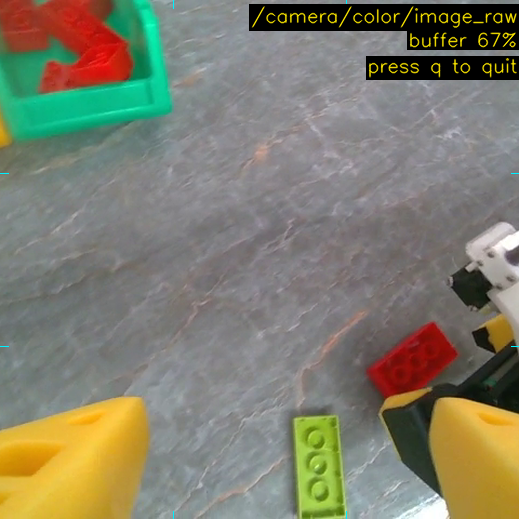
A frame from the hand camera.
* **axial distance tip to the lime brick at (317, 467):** 13.0 cm
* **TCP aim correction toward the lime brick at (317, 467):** right: 2.0 cm, down: 18.2 cm
